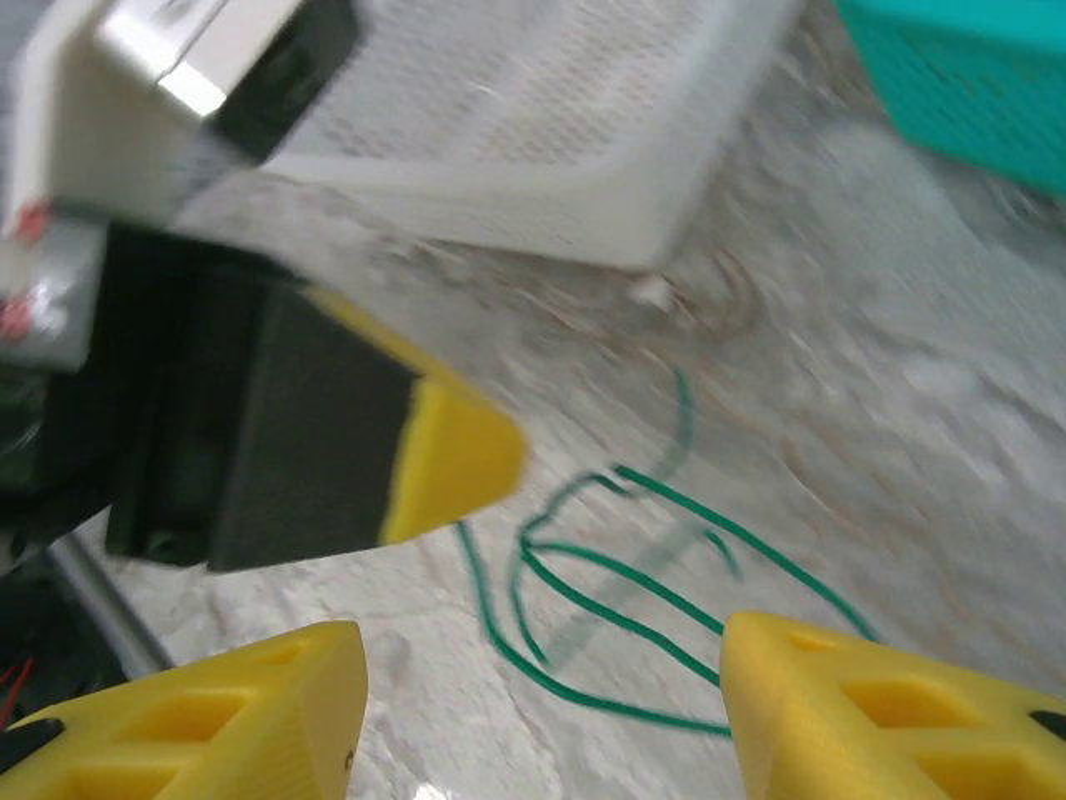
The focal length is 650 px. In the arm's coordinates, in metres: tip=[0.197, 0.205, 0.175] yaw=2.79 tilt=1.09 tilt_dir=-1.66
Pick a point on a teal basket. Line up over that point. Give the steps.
Teal basket: pixel (968, 74)
Spot straight below the gripper: (756, 746)
Offset right in the image ~ 0.125 m
Offset up in the image ~ 0.196 m
Image right, in the arm's axes = (cos(yaw), sin(yaw)) = (cos(2.79), sin(2.79)) = (-0.939, 0.344)
Image up, in the arm's axes = (-sin(yaw), cos(yaw)) = (-0.344, -0.939)
Move = offset right * image right + offset up * image up = 0.125 * (-0.939, 0.344) + 0.196 * (-0.344, -0.939) = (-0.185, -0.141) m
Target = tip + move = (0.197, 0.205) + (-0.185, -0.141) = (0.012, 0.064) m
Length of the move = sqrt((-0.185)**2 + (-0.141)**2) = 0.233 m
Lined up already (within 0.02 m)? 0.233 >= 0.02, so no
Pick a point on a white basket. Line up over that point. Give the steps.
White basket: pixel (557, 129)
Spot straight below the gripper: (756, 746)
Offset right in the image ~ -0.053 m
Offset up in the image ~ 0.354 m
Image right, in the arm's axes = (cos(yaw), sin(yaw)) = (cos(2.79), sin(2.79)) = (-0.939, 0.344)
Image up, in the arm's axes = (-sin(yaw), cos(yaw)) = (-0.344, -0.939)
Move = offset right * image right + offset up * image up = -0.053 * (-0.939, 0.344) + 0.354 * (-0.344, -0.939) = (-0.072, -0.351) m
Target = tip + move = (0.197, 0.205) + (-0.072, -0.351) = (0.125, -0.146) m
Length of the move = sqrt((-0.072)**2 + (-0.351)**2) = 0.358 m
Lined up already (within 0.02 m)? 0.358 >= 0.02, so no
